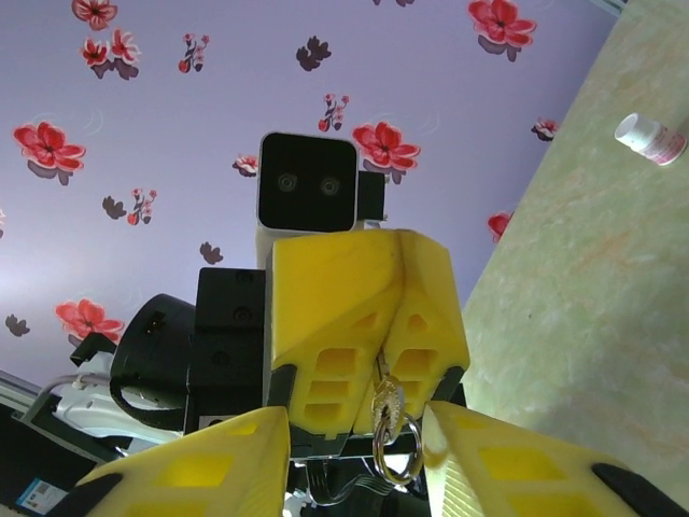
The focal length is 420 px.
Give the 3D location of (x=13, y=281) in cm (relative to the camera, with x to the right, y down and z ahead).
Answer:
(-56.7, 3.8, 70.3)

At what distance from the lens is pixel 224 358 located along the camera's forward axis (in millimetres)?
148

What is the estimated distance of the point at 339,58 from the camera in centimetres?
68.2

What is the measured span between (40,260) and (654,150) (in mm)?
865

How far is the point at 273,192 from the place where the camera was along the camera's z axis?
0.174 m

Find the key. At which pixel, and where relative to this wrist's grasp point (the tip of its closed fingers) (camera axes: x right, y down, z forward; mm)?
[384, 415], offset (7, 0, 5)

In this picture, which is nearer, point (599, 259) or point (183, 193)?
point (599, 259)

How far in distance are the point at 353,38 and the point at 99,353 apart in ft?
1.926

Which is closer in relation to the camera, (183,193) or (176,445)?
(176,445)

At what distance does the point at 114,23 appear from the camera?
0.660 m

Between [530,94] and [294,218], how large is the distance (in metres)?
0.670

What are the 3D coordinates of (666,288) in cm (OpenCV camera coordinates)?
(24.5, 2.2, 31.7)

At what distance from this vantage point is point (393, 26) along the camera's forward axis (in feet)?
2.226

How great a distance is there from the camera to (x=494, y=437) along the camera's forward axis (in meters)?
0.072

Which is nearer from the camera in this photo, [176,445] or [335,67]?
[176,445]

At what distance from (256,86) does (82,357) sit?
48.9 cm

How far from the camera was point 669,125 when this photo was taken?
1.306 feet

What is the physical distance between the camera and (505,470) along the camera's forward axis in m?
0.072
